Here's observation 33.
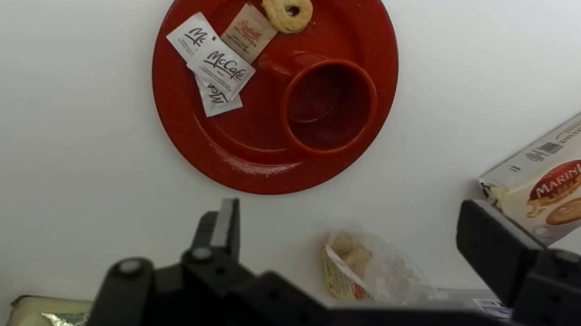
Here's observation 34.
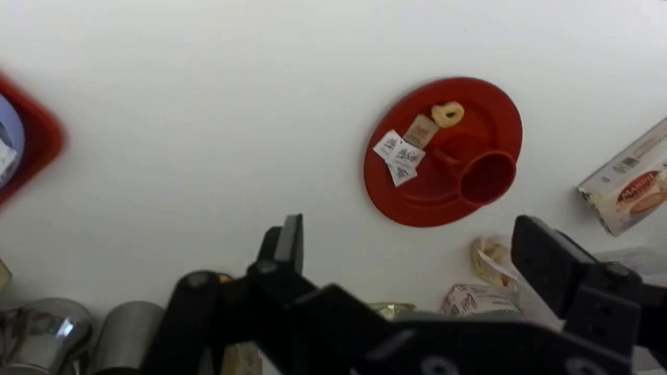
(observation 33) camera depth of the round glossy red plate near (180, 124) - 17 inches
